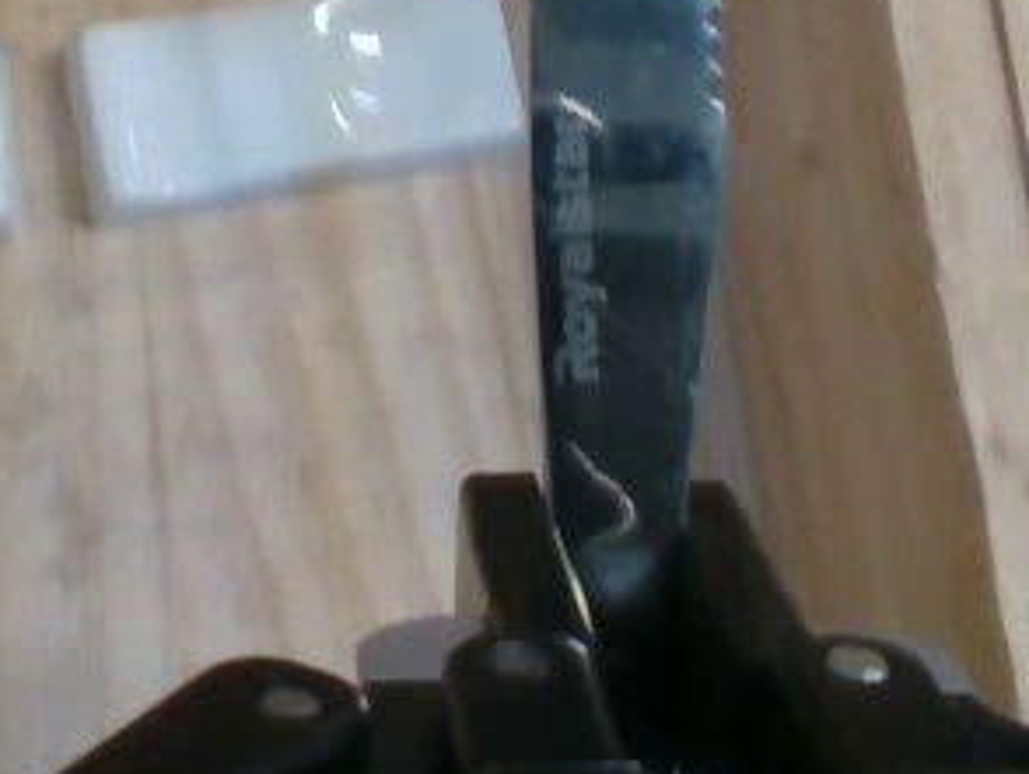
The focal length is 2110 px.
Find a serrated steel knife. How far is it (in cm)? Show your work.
Pixel: (624, 64)
Edges: (533, 15), (715, 15)
Size in pixels = 715 − 533 = 182 px
Actual size ≈ 1.4 cm
Distance = focal length × actual size ÷ size in pixels = 2110 × 1.4 ÷ 182 = 16.2 cm
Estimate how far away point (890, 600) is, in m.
0.31
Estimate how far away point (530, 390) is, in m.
0.37
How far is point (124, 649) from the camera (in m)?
0.35
